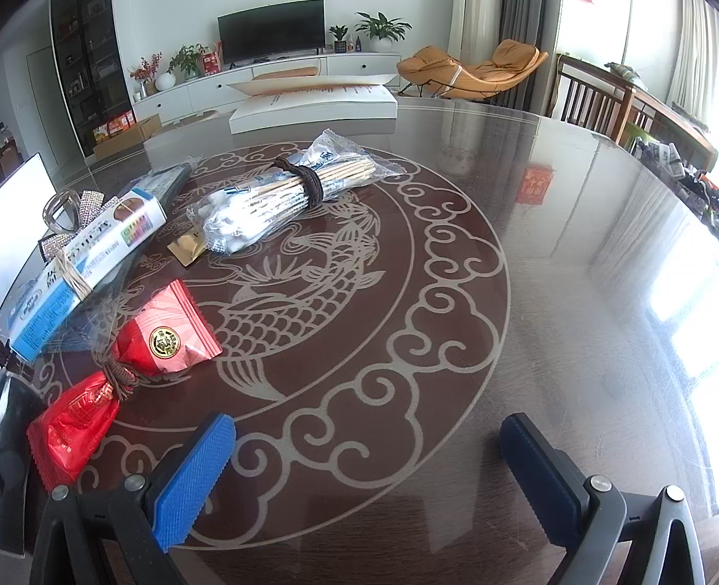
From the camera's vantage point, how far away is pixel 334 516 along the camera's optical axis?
0.089 m

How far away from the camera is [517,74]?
1.450 m

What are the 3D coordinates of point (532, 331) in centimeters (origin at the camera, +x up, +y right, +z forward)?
(-1.8, 8.6, 14.0)

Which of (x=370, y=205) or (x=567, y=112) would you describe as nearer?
(x=370, y=205)

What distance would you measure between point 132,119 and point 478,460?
3.335 meters

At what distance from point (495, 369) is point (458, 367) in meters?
0.017

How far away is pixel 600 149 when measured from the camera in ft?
1.223

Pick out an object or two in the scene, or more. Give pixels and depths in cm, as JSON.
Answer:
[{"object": "long white media cabinet", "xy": [204, 92], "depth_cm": 208.7}]

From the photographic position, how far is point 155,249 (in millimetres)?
190

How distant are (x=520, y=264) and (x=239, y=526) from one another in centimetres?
19.4

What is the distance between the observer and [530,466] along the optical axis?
0.077 metres

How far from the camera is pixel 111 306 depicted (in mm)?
155

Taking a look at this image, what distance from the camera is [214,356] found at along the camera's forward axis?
0.133 metres

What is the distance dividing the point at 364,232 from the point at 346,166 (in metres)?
0.050

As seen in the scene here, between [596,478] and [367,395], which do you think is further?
[367,395]

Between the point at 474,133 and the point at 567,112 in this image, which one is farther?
the point at 567,112

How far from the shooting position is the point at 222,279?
166mm

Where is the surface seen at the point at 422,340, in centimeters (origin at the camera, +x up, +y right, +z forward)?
(-2.1, 2.8, 13.8)
